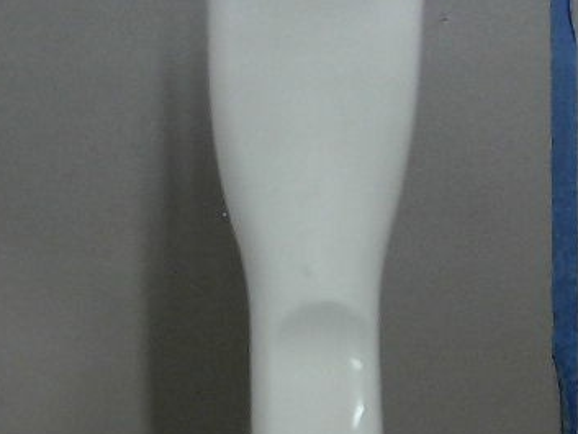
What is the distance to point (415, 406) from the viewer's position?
0.29 m

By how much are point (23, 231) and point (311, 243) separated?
7.02 inches

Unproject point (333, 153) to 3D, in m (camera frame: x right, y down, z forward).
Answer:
(0.009, -0.013, 0.156)

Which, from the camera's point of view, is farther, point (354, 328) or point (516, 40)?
point (516, 40)

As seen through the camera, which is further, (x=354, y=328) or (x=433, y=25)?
(x=433, y=25)

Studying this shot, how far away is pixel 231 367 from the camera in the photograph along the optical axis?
0.962 feet

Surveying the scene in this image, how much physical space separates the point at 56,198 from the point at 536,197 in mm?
187

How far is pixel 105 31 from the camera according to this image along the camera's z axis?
0.30m

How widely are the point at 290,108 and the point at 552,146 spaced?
17.4 centimetres

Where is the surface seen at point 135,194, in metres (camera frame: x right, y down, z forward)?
(-0.061, -0.009, 0.295)

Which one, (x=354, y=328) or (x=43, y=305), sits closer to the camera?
(x=354, y=328)

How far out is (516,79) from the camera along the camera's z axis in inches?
11.77

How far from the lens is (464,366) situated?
295 millimetres

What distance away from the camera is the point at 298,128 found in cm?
15.6

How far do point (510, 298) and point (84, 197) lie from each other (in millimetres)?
170

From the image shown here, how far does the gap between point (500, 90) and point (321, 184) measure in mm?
167

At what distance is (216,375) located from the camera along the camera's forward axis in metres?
0.29

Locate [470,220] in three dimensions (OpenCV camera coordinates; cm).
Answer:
(7.0, 0.1, 29.7)

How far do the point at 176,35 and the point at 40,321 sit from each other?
125mm

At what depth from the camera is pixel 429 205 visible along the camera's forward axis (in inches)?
11.68

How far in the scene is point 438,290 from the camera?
0.30 m
